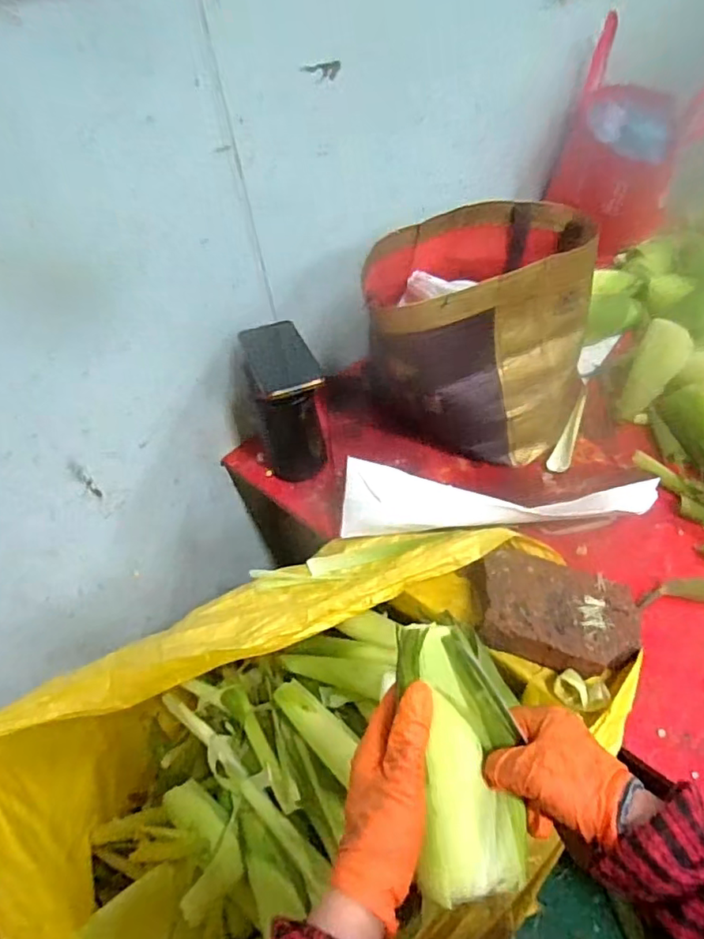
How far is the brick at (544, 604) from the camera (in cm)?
64.6
